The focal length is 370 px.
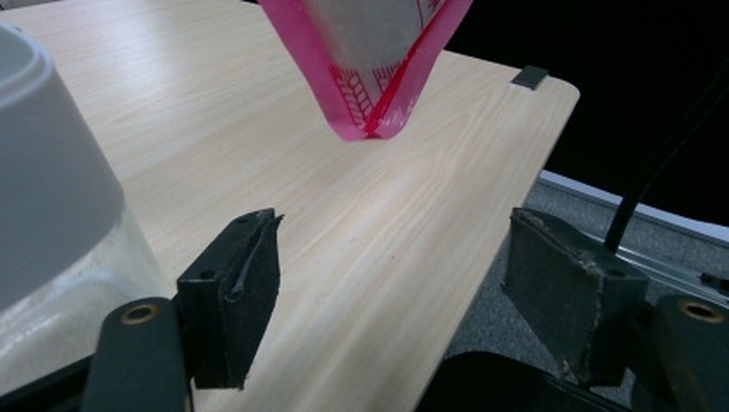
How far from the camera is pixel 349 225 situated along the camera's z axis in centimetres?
18.8

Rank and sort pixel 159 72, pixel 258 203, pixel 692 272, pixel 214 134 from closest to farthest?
1. pixel 258 203
2. pixel 214 134
3. pixel 159 72
4. pixel 692 272

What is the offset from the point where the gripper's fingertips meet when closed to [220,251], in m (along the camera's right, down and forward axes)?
(-0.039, 0.002, -0.036)

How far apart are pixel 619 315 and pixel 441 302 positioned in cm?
9.2

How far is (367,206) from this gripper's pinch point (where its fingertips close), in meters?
0.086

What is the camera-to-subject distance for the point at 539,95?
304 millimetres

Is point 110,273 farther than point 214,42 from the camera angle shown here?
No

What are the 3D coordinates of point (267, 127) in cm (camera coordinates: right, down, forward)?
(-6.7, -5.4, 25.6)

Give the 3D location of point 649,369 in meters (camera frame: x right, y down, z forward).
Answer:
(0.049, 0.028, 0.063)

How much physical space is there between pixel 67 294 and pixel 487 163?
22.3 cm

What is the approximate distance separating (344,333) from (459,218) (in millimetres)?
88

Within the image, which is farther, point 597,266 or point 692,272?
point 692,272

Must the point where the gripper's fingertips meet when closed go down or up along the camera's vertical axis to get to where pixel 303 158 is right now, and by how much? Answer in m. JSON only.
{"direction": "up", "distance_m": 0.037}

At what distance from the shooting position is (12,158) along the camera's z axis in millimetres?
65

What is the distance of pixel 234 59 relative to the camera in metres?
0.344

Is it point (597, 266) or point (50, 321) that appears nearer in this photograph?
point (597, 266)

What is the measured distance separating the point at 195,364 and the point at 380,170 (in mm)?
167

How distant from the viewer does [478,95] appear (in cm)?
30.1

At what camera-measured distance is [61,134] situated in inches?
2.91

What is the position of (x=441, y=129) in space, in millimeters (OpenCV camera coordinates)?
(53, -54, 261)

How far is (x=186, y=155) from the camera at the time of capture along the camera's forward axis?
22.8 cm

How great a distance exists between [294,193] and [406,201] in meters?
0.061

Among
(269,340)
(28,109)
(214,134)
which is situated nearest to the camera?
(28,109)

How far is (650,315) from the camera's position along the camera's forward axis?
0.068 m

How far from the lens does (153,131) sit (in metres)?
0.246

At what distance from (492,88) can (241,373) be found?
299mm

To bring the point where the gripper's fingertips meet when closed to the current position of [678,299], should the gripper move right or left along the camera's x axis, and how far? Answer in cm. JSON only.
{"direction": "right", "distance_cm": 4.5}
